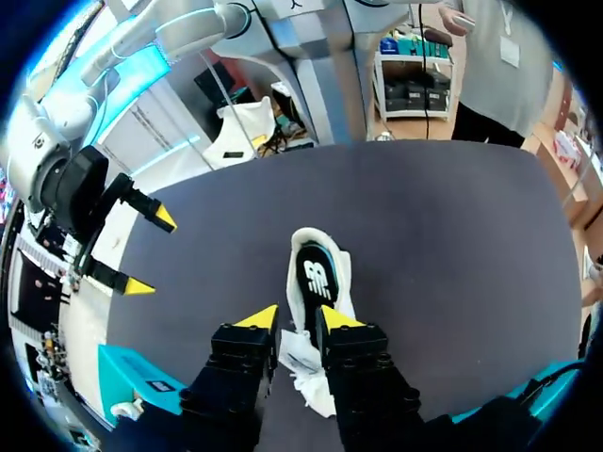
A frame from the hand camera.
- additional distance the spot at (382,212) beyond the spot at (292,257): 8.6 centimeters
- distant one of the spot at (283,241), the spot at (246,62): The spot at (246,62)
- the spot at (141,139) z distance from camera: 255.0 centimeters
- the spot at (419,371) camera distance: 21.5 centimeters
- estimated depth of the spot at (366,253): 34.2 centimeters
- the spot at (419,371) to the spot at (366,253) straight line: 23.4 centimeters
